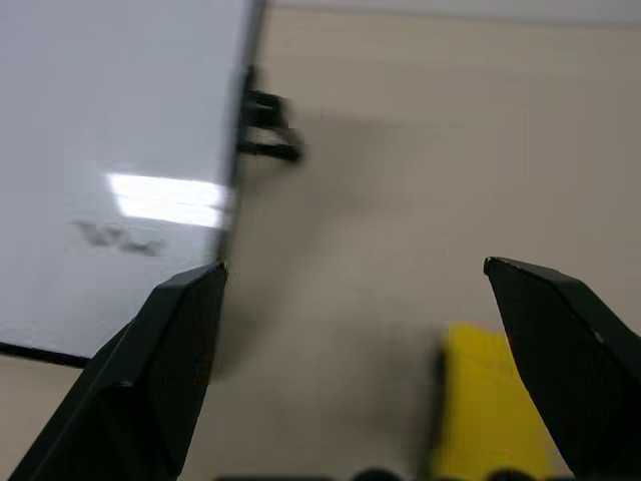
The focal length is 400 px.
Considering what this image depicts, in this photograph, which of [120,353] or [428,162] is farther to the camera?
[428,162]

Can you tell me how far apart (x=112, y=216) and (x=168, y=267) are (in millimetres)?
34

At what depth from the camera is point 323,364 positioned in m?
0.179

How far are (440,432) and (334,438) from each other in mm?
45

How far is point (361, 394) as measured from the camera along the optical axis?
0.172 meters

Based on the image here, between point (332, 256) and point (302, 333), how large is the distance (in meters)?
0.046

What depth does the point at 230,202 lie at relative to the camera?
16.7cm

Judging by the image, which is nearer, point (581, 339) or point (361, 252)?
point (581, 339)

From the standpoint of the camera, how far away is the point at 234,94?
170 millimetres

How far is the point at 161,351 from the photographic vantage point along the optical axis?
66 millimetres

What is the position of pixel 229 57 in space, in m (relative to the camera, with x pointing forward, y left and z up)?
(0.171, 0.037, 0.080)

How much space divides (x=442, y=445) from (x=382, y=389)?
0.104 ft

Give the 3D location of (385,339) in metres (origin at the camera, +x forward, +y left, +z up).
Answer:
(0.187, -0.033, -0.047)

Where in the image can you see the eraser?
(487, 413)

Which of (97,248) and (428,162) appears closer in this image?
(97,248)

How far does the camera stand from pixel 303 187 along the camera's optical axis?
24.3 centimetres

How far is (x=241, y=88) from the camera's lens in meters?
0.169

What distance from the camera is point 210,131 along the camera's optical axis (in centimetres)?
17.0
